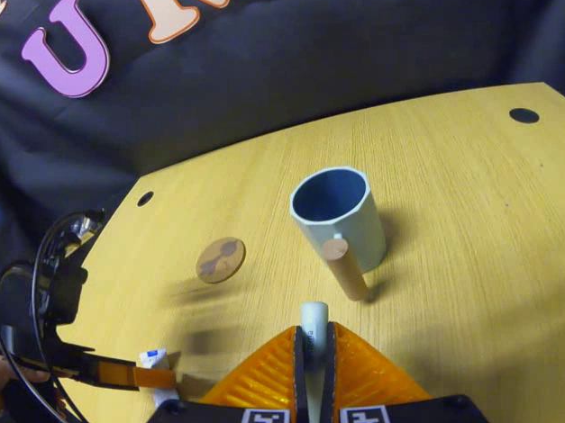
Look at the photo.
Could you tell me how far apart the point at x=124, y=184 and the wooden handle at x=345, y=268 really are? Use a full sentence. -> distance from the point at x=124, y=184 to the wooden handle at x=345, y=268 is roughly 0.825 m
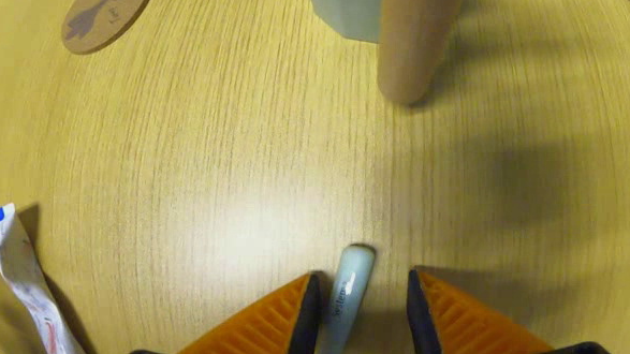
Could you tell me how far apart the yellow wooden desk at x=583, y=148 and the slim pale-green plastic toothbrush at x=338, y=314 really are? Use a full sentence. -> distance from the yellow wooden desk at x=583, y=148 to the slim pale-green plastic toothbrush at x=338, y=314 is roughly 0.151 m
